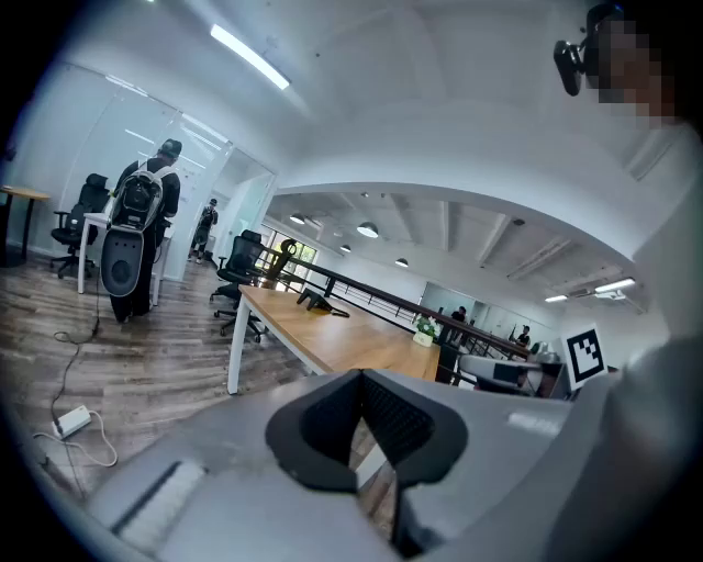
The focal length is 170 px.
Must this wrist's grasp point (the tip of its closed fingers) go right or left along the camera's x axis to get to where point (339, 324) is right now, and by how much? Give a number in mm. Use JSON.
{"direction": "left", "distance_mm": 94}

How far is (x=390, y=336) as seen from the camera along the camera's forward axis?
96.1 cm

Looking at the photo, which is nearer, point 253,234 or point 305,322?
point 305,322

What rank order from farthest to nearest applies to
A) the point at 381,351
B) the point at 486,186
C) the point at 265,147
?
the point at 265,147 > the point at 486,186 > the point at 381,351

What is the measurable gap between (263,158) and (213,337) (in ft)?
9.91

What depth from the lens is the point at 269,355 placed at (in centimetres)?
150.1

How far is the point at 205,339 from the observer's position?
1.23 meters

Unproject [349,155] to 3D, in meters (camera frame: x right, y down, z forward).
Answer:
(-0.095, -1.912, 2.072)

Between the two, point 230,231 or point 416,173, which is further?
point 230,231

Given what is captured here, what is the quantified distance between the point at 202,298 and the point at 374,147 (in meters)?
3.27

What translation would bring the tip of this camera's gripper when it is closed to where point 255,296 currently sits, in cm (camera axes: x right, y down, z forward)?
(-50.2, 0.4, 63.0)

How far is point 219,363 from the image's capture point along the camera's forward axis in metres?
1.06

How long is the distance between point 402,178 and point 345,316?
1576 millimetres

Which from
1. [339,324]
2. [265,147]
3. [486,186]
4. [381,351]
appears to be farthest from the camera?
[265,147]

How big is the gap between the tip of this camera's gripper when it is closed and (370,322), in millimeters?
1056

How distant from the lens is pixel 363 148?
1971mm

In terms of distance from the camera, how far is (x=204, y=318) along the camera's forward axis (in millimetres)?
1525

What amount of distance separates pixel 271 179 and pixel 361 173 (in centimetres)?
201.0

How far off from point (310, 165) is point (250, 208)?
4.878 feet

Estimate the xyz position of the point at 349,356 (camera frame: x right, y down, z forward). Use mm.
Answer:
(-22, 246, 549)

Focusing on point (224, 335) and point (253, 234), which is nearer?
point (224, 335)

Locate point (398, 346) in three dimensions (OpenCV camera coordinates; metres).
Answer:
(0.219, 0.320, 0.826)

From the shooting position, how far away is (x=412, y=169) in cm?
154.4

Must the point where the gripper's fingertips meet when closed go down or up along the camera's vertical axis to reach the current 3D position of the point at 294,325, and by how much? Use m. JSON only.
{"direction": "down", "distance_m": 0.105}

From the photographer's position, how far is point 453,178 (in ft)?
4.27

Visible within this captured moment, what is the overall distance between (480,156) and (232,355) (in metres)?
2.65

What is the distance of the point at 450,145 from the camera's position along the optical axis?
1338 millimetres
